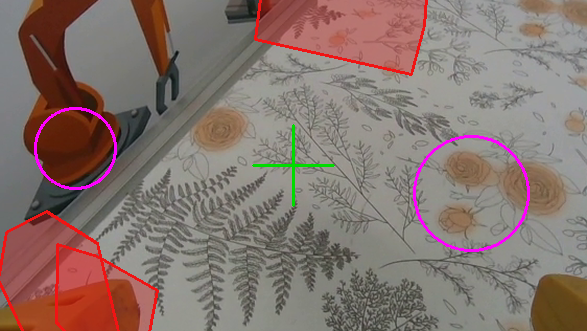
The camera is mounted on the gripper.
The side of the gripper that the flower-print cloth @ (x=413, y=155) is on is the right.
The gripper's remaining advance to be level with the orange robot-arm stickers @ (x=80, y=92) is 8.4 in.
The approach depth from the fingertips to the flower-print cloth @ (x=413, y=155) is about 7.1 in.
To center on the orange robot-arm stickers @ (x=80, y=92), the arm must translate left.
